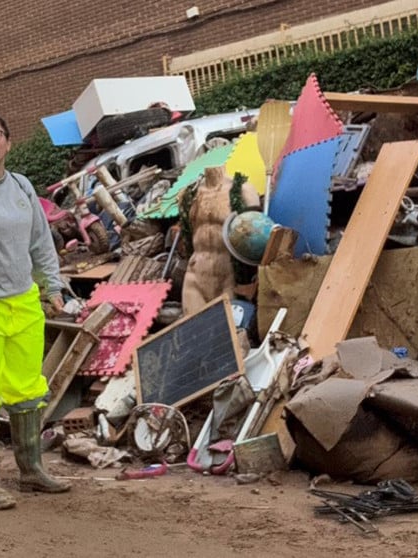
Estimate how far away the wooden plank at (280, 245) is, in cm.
735.9
